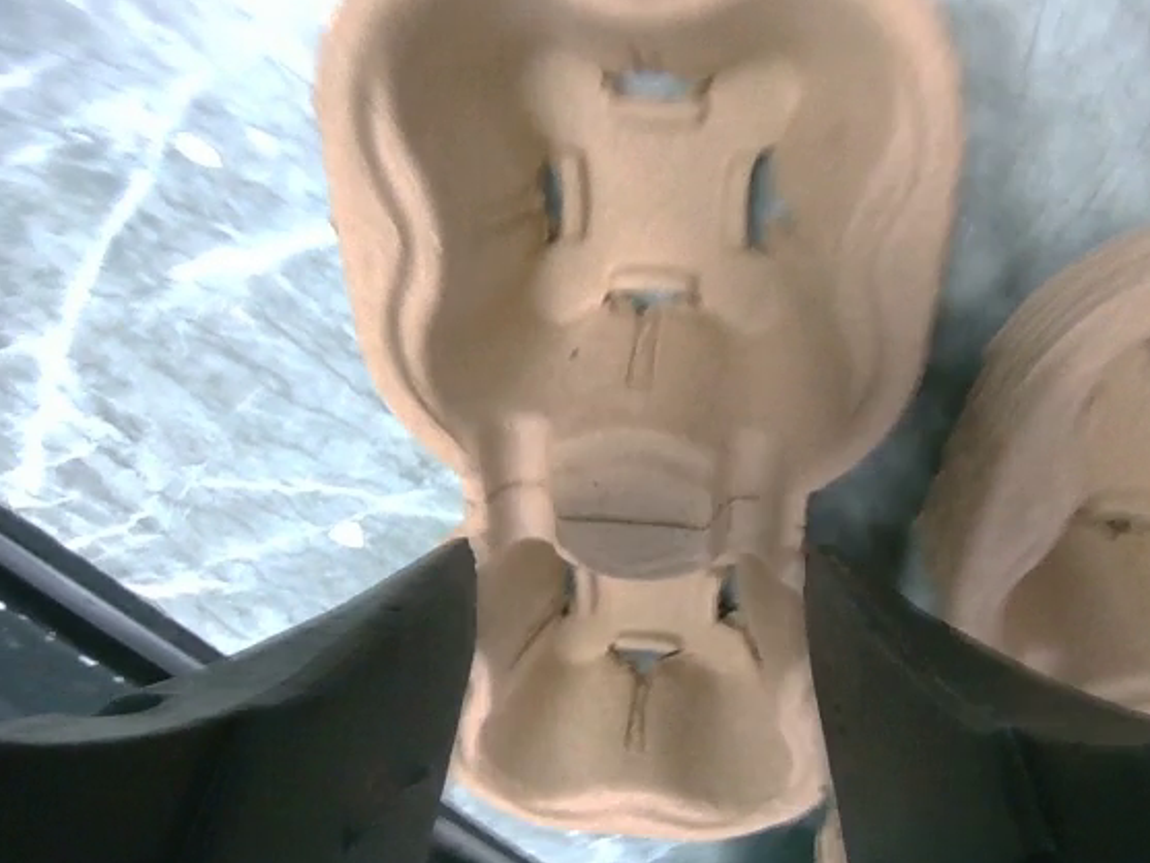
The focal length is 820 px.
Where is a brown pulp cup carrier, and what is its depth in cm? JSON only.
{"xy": [645, 199], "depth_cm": 17.7}
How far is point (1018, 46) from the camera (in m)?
0.160
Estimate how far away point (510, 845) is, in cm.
30.9
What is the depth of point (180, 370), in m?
0.209
